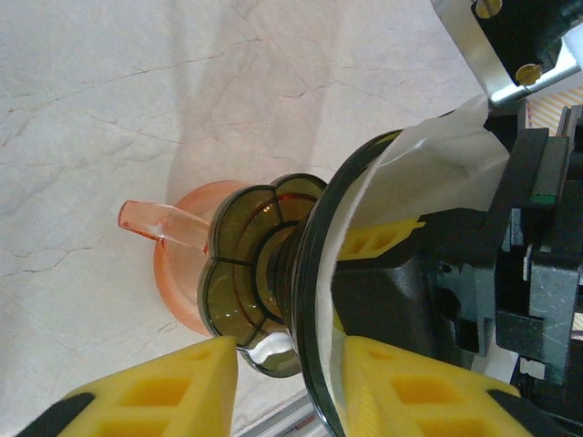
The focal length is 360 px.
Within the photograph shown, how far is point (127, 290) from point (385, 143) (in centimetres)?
17.6

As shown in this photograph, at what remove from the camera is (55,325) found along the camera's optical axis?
0.193 m

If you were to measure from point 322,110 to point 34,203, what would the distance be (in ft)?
0.731

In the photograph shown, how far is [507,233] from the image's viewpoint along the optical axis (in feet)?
0.318

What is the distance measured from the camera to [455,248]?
96 mm

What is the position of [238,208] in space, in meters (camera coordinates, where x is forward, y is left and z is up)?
(0.156, 0.021, 0.005)

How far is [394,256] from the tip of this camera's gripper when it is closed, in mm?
43

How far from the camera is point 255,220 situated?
0.161 m

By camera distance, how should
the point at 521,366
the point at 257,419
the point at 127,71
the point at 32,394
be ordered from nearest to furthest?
1. the point at 521,366
2. the point at 32,394
3. the point at 127,71
4. the point at 257,419

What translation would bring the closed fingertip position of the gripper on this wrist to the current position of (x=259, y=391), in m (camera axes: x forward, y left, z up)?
(0.170, 0.021, -0.092)

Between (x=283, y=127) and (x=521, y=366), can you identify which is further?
(x=283, y=127)

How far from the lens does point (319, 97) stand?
308 mm

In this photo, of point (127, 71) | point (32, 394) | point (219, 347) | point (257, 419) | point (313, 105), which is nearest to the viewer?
point (219, 347)

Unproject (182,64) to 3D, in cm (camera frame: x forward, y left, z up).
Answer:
(23.9, 7.0, 10.5)

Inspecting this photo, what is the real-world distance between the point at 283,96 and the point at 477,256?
0.229 metres

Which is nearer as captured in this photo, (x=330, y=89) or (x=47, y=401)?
(x=47, y=401)

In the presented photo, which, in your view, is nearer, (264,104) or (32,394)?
(32,394)

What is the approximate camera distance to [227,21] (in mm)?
260

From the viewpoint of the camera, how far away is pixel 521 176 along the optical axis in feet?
0.357

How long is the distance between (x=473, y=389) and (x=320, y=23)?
0.322 meters

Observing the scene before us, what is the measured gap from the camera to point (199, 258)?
0.738 ft

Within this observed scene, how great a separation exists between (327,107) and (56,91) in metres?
0.202

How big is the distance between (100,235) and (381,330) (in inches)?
6.57

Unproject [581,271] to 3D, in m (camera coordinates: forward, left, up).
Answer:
(0.083, -0.070, -0.012)

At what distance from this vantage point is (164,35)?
0.233 metres

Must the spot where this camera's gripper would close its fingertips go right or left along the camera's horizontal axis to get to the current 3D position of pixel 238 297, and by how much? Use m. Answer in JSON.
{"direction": "left", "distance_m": 0.021}

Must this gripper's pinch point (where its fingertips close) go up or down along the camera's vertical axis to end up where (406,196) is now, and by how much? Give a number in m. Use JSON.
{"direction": "up", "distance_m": 0.043}
